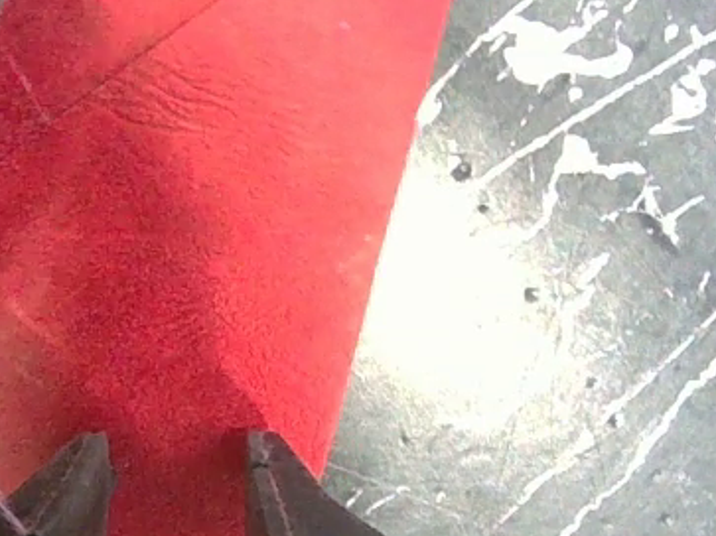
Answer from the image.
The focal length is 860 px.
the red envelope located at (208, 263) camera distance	14.4 centimetres
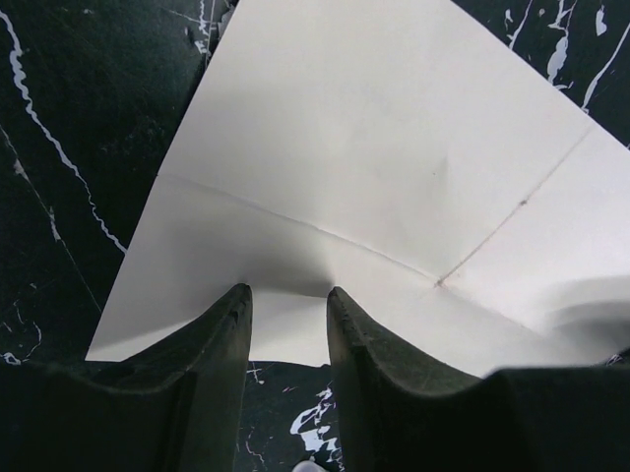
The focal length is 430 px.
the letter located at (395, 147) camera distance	14.6 centimetres
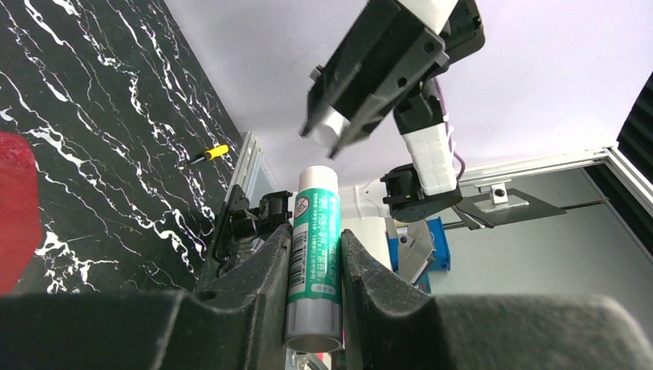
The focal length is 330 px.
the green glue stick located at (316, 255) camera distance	11.8 centimetres
